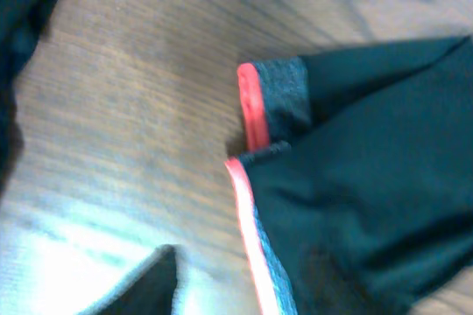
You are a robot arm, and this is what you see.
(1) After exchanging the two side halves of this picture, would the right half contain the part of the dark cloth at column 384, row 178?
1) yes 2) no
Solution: 2
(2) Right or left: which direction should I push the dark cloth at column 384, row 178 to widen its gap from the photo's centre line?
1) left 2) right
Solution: 2
